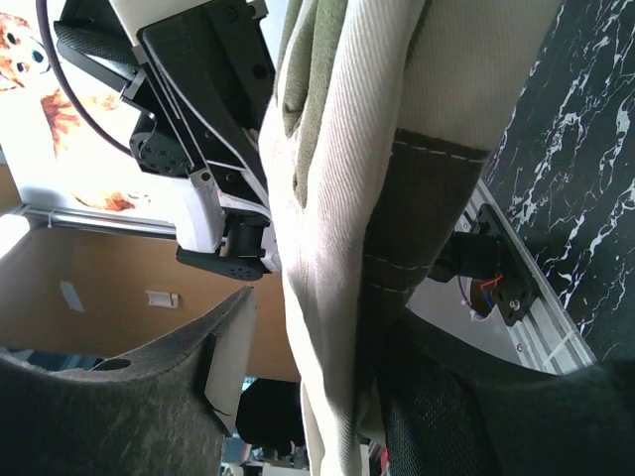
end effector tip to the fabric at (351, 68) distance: 3.7 in
